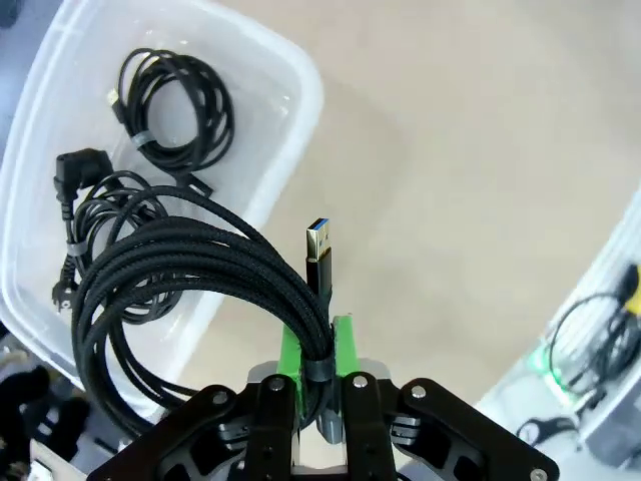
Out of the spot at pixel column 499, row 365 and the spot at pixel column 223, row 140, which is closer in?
The spot at pixel column 223, row 140.

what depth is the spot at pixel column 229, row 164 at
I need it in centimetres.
About 31.0 centimeters.

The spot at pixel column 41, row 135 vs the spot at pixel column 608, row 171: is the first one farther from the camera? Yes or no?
No.

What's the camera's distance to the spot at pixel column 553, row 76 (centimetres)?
About 28.0 centimeters.

